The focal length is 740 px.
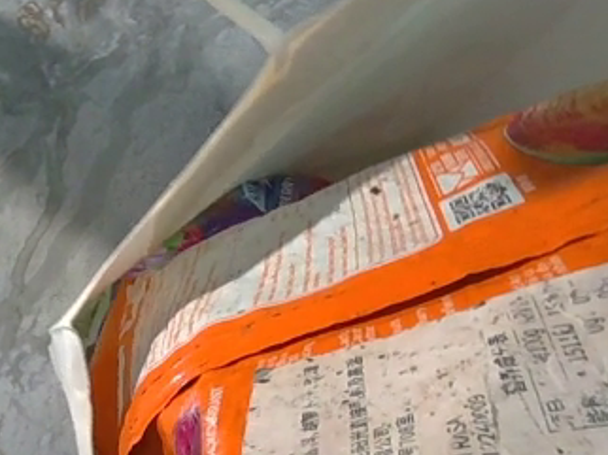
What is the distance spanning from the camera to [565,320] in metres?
0.085

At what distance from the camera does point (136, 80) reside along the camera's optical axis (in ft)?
1.353

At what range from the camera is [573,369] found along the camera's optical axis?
8.0 cm

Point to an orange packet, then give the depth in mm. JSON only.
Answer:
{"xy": [499, 452], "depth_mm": 73}

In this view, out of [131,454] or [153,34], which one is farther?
[153,34]

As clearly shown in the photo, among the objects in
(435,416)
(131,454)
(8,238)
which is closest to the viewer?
(435,416)

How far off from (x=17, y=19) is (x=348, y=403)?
0.378 m

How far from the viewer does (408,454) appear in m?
0.075

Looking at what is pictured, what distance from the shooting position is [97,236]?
389 mm

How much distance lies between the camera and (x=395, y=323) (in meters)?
0.095

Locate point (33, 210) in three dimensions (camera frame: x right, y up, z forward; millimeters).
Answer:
(-143, 9, 382)

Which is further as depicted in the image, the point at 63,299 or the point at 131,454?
the point at 63,299

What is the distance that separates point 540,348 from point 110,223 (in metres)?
0.335

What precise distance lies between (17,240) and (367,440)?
337 mm

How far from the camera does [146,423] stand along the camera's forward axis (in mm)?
109

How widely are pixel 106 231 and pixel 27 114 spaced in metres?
0.075

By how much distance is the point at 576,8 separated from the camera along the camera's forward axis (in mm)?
236

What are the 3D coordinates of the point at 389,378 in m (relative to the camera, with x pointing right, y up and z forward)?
(0.010, -0.018, 0.086)
